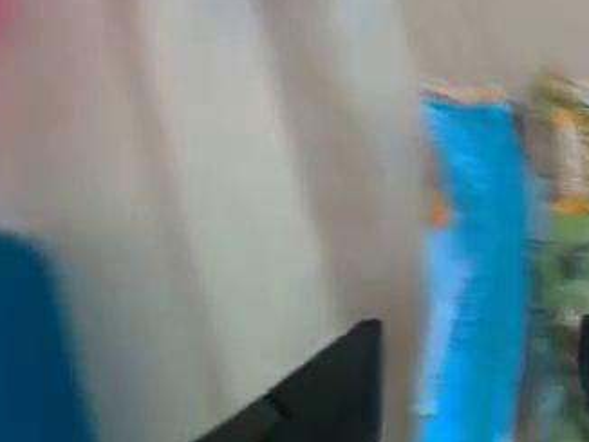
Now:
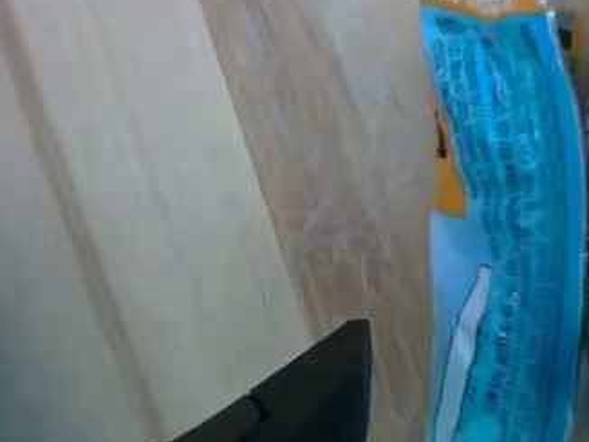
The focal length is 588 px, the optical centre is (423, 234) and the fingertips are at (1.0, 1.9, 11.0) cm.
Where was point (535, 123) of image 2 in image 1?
[493, 168]
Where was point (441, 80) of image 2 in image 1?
[432, 138]
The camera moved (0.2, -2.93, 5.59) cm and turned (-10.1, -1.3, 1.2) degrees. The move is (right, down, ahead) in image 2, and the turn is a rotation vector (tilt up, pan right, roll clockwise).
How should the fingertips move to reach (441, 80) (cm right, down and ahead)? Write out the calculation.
In image 1: (432, 138)
Lens distortion: small
Without the rotation = (432, 138) rotated by (10.1, 1.3, -1.2) degrees = (443, 27)
Disparity in y = 27 - 80 = -53 px
Pixels from centre = 27 - 234 = -207 px
Depth = (focal length * move down - pixels from centre * move ahead) / disparity = (588 * (-2.93) - (-207) * 5.59) / (-53) = (-1722.84 - (-1157.13)) / (-53) = -565.71 / (-53) = 10.7 cm
Right of the camera = (x - centre x) * depth / focal length = (441 - 423) * 10.7 / 588 = 0.3 cm
Down from the camera = (y - centre y) * depth / focal length = (80 - 234) * 10.7 / 588 = -2.8 cm
From the fingertips = (right, down, depth) - fingertips = (0.3, -2.8, 10.7) - (1.0, 1.9, 11.0) = (-0.7, -4.7, -0.3) cm
Between the fingers? no
